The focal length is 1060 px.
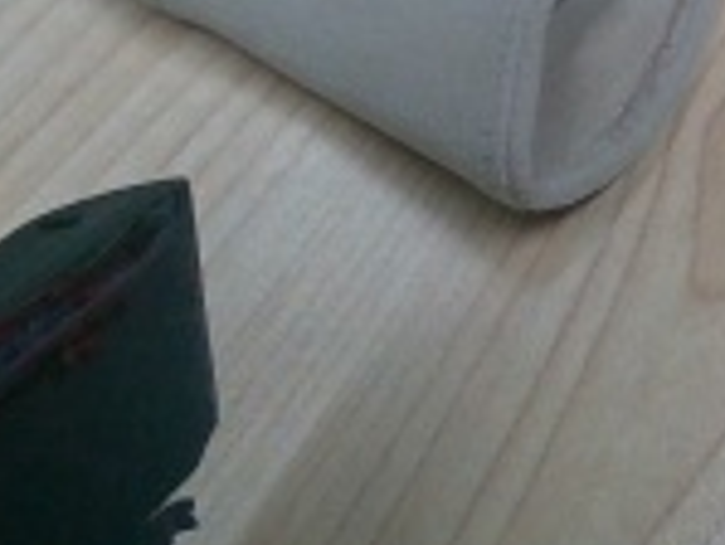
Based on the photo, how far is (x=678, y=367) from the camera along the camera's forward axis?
0.373 ft

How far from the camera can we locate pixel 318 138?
0.134 m

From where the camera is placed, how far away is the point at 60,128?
0.139 m

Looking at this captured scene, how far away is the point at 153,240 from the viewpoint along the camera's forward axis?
0.084 m

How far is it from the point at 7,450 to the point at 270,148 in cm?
6.8

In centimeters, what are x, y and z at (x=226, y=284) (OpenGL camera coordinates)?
(-1.4, -0.1, -12.6)

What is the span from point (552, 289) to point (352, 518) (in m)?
0.033

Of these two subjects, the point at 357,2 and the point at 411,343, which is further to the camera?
the point at 357,2

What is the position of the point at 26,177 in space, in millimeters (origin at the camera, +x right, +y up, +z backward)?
(-38, 12, -136)

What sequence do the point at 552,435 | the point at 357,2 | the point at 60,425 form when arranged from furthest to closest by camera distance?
the point at 357,2 > the point at 552,435 > the point at 60,425

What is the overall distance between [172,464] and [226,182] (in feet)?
0.163

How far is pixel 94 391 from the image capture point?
78mm

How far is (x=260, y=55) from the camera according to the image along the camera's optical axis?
13.9 centimetres

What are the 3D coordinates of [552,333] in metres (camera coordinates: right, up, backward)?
(0.021, -0.007, -0.118)

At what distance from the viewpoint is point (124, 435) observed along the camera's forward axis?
0.082 m

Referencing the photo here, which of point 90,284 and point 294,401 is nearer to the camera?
point 90,284

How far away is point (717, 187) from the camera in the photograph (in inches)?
4.84

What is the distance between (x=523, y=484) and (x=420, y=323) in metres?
0.021

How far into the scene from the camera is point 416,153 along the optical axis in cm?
13.1

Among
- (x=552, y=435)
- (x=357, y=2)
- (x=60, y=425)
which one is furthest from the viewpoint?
(x=357, y=2)

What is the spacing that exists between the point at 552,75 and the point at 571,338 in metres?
0.037

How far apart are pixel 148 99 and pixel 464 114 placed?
0.131 ft

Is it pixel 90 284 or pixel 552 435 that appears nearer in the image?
pixel 90 284
